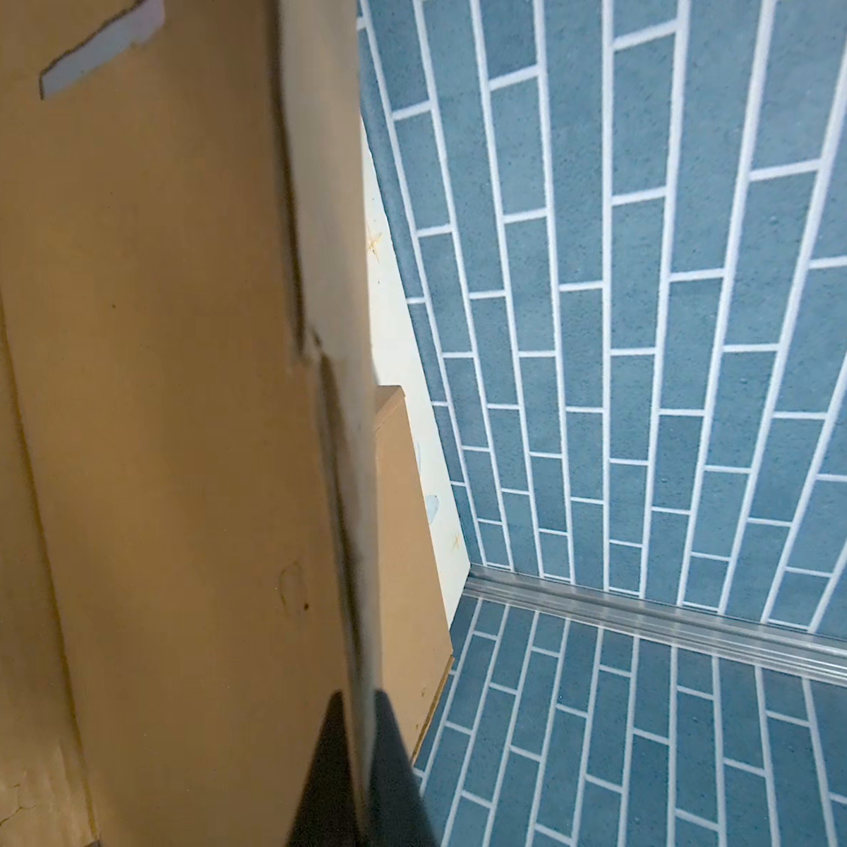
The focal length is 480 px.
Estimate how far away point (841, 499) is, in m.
0.432
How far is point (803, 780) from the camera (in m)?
0.478
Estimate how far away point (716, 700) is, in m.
0.550
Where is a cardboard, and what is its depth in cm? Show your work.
Location: (419, 651)
Edge pixels: (409, 424), (419, 745)
Apparent size = √((419 - 409)² + (745 - 424)²) = 321 px
Physical size ≈ 26.8 cm
Depth = focal length · physical size / apparent size = 480 · 26.8 / 321 = 40.1 cm
